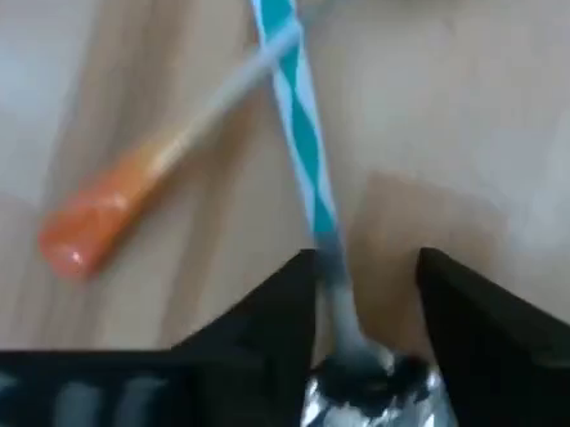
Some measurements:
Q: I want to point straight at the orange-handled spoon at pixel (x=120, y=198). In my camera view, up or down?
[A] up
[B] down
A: [A] up
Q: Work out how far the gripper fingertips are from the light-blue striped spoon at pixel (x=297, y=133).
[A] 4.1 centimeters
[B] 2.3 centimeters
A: [A] 4.1 centimeters
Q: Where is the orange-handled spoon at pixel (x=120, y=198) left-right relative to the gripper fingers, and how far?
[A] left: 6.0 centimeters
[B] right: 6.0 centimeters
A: [A] left: 6.0 centimeters
